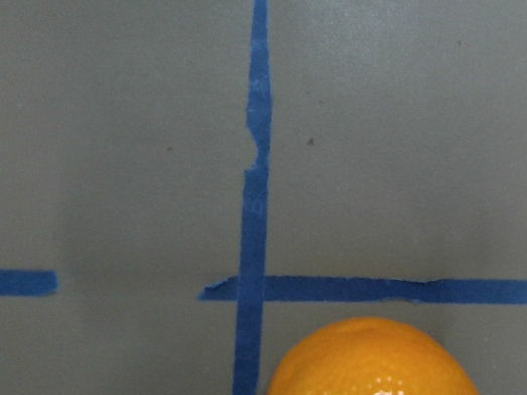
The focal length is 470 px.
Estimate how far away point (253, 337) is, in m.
0.18
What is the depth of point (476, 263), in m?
0.19
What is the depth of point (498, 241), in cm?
18.8
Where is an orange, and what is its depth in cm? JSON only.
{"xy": [359, 360], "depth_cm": 13.9}
